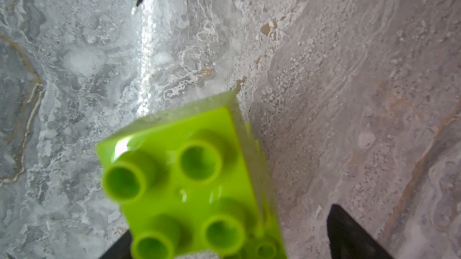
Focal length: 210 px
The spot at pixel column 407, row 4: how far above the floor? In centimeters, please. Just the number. 0.0
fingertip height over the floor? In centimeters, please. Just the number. 3.8
